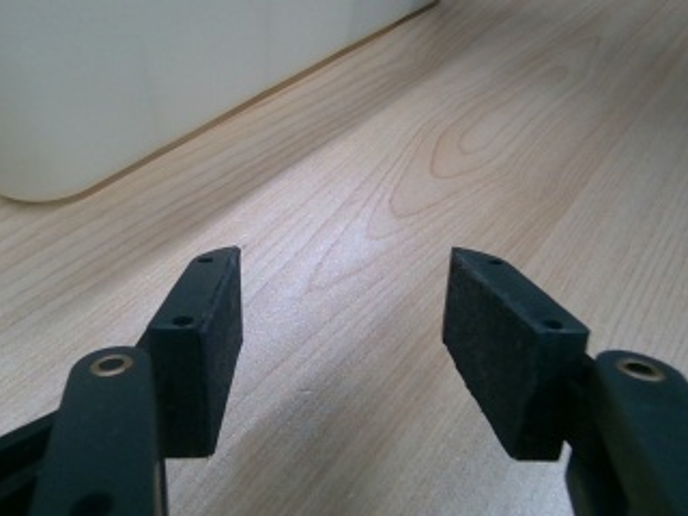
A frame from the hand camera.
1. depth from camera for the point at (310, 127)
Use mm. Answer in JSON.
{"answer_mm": 200}
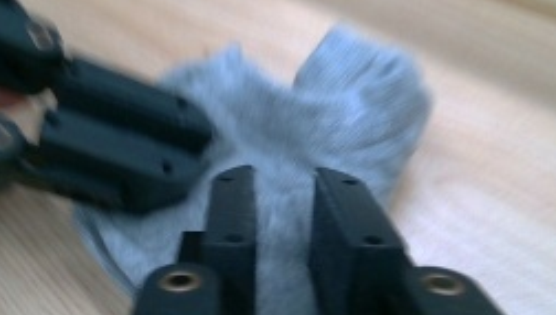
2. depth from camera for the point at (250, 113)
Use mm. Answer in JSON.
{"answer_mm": 118}
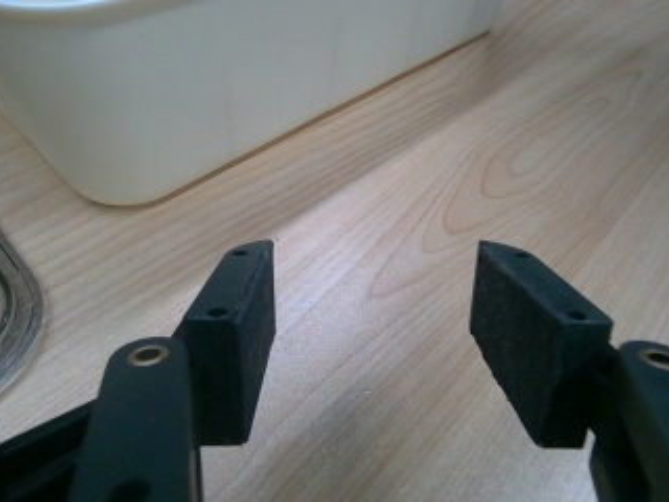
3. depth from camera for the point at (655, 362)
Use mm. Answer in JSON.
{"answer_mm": 64}
